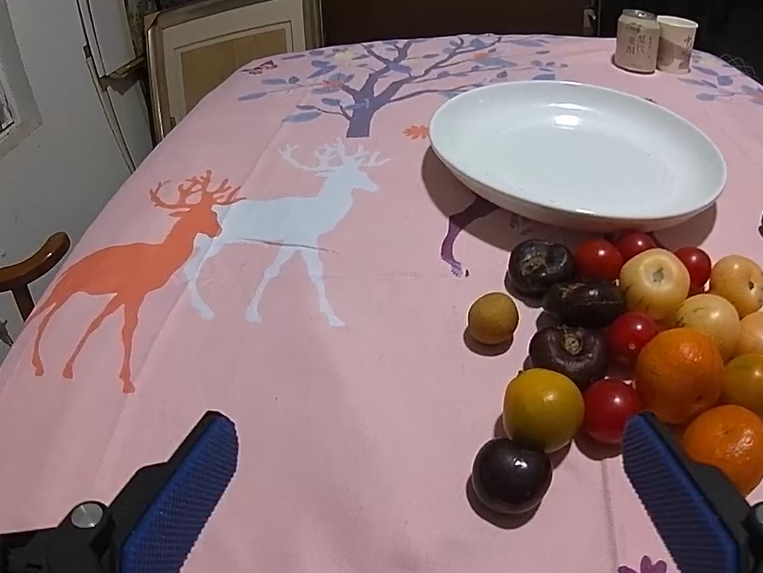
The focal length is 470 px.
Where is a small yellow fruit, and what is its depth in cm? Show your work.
Position in the image: (493, 315)
Endpoints: (493, 292), (493, 345)
Apparent size = 345 - 292 = 53 px
Physical size ≈ 2.8 cm
Depth = focal length · physical size / apparent size = 470 · 2.8 / 53 = 24.8 cm
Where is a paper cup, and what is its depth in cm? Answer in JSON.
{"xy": [675, 48], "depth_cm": 57.6}
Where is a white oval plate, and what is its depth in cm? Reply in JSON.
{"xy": [578, 155], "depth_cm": 39.6}
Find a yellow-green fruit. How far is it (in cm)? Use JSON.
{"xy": [543, 404], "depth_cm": 19.1}
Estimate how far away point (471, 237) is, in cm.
32.8
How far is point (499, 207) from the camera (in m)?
0.35
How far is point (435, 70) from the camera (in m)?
0.61
